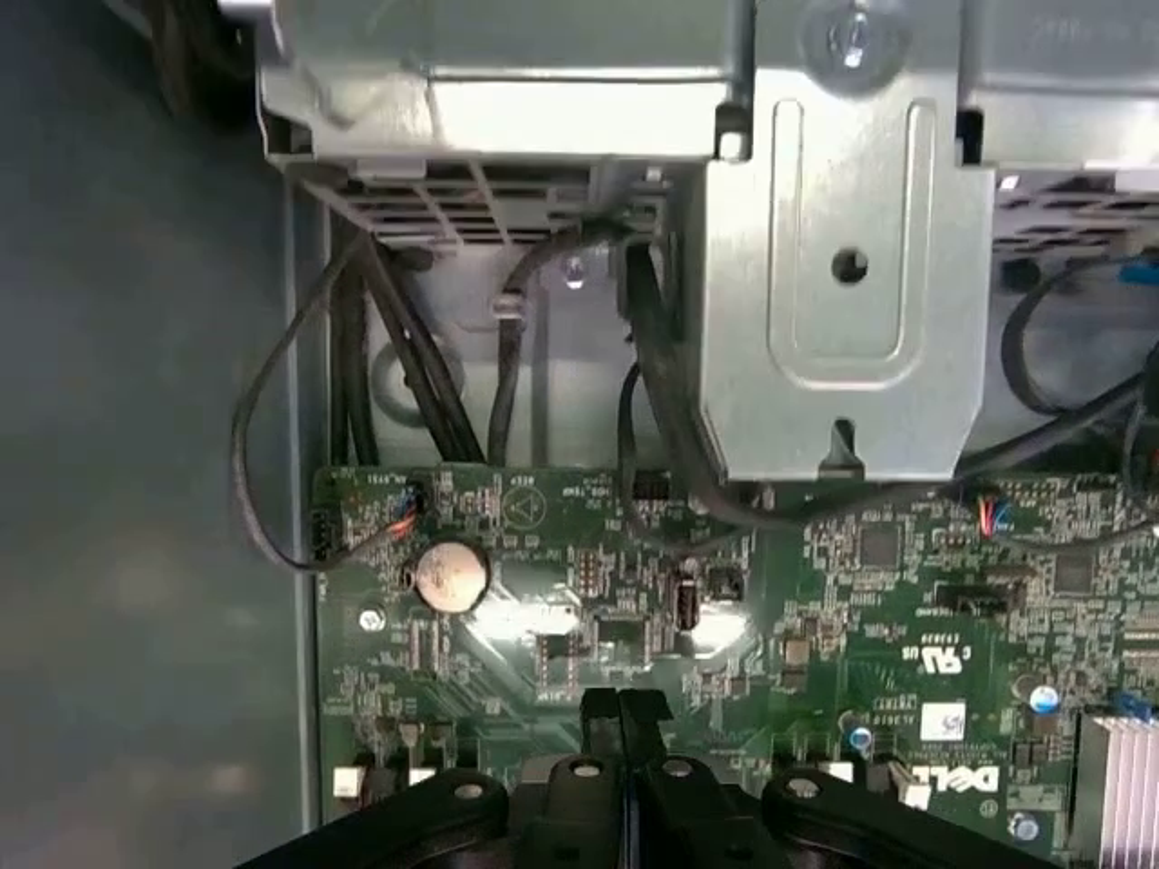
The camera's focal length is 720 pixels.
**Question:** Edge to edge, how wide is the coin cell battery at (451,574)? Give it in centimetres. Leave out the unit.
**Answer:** 2.1

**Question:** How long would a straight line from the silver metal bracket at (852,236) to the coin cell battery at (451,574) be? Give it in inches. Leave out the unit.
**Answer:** 5.4

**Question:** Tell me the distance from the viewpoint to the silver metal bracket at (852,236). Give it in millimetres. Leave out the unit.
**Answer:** 120

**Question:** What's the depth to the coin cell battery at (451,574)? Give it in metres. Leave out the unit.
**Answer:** 0.203

